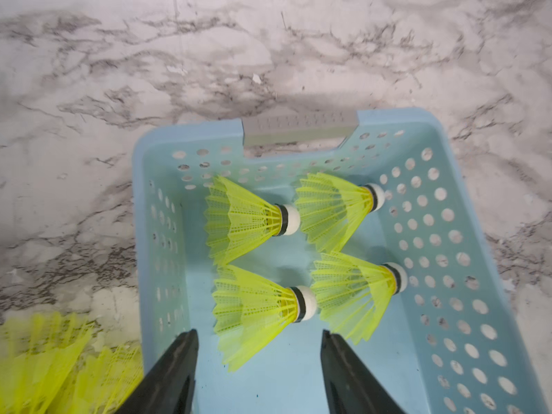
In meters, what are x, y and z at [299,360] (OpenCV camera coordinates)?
(0.019, 0.119, 0.192)

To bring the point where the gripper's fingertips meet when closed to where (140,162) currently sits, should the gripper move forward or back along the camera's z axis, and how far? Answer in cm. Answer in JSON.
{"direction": "forward", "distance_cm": 3.1}

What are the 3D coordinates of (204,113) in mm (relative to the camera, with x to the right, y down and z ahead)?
(-73, -88, 231)

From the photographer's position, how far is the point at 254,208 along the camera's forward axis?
0.174 metres

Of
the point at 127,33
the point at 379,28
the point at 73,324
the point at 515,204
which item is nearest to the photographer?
the point at 73,324

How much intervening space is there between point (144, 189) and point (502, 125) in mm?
414

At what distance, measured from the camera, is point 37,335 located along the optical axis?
0.157 m

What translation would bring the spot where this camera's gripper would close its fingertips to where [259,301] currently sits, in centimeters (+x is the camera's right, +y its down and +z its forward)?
(-0.4, 1.2, 7.3)

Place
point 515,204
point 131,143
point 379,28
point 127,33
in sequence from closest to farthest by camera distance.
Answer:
point 131,143, point 127,33, point 515,204, point 379,28

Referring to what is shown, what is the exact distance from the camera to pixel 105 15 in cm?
23.4

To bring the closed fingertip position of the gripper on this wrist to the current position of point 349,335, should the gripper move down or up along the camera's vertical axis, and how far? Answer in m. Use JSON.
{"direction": "down", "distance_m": 0.045}

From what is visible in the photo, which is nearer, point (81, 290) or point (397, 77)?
point (81, 290)

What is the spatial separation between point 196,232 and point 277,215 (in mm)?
74

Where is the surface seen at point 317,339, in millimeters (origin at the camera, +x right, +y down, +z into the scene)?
(35, 106, 200)

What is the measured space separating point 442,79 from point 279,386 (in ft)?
1.232

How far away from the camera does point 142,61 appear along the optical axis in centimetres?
23.0

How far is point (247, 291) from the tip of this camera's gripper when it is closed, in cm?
7.4

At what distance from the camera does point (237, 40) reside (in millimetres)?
262

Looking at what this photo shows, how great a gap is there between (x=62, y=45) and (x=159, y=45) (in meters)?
0.092

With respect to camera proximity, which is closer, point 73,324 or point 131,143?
point 73,324

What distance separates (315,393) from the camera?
0.189m

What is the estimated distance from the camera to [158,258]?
0.128 metres

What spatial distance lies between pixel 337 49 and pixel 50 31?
30.7 cm

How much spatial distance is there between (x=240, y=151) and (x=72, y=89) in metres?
0.189

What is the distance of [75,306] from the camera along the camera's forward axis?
0.547ft

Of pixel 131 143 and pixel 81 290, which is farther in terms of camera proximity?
pixel 131 143

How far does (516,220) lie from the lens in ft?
0.931
